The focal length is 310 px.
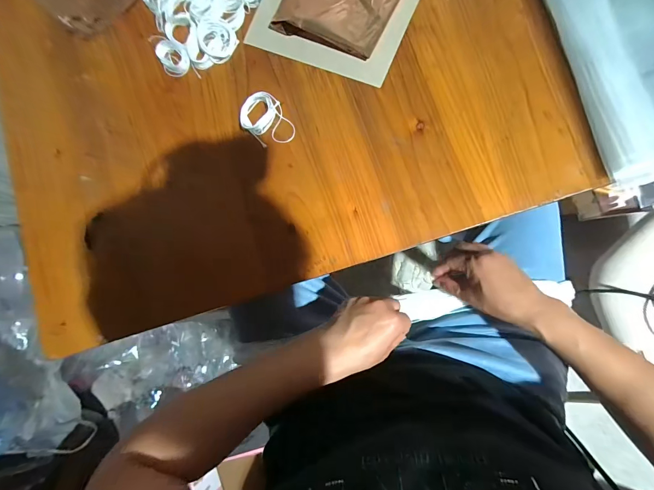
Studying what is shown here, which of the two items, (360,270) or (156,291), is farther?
(360,270)

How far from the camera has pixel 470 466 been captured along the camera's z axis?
0.742 ft

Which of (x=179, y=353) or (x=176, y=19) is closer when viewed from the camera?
(x=176, y=19)

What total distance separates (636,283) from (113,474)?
0.713 metres

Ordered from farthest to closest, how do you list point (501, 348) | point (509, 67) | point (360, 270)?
point (360, 270) > point (501, 348) > point (509, 67)

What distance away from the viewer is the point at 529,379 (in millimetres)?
377

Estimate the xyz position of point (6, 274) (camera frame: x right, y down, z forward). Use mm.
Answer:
(-700, 65, 674)

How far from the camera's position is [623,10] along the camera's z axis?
0.261 m

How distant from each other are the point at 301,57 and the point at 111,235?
287 mm

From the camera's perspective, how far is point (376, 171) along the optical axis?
1.011ft

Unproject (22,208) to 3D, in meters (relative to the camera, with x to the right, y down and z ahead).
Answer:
(-0.357, -0.043, 0.362)

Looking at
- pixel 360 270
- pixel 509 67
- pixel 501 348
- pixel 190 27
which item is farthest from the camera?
pixel 360 270

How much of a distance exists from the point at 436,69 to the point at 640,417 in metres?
0.374

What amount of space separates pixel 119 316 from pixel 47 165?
19.7 centimetres

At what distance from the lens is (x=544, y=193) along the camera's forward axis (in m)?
0.279

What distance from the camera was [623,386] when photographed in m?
0.286

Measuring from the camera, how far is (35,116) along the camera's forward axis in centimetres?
36.9

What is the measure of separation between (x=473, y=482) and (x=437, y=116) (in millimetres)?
303

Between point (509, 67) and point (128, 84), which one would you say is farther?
point (128, 84)

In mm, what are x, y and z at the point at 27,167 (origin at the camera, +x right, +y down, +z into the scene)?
(-352, -92, 363)

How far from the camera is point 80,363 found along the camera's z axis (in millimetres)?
1003

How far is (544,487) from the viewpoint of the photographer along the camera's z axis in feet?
0.671

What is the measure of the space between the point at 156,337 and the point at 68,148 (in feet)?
3.349
